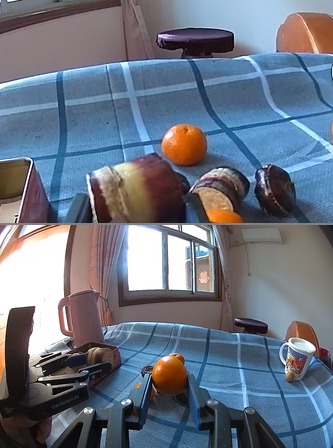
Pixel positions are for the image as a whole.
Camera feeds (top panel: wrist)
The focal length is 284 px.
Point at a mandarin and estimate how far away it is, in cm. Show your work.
Location: (184, 144)
Edges: (161, 145), (207, 145)
Size in pixels = 207 − 161 = 46 px
Physical size ≈ 4.8 cm
Depth = focal length × physical size / size in pixels = 284 × 4.8 / 46 = 29.6 cm
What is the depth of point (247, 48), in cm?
237.4
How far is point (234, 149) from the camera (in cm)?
31.1
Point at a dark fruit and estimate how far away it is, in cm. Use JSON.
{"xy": [275, 190], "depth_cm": 20.2}
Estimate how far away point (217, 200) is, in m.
0.205
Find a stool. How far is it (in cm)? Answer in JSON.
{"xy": [194, 41], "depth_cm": 194.4}
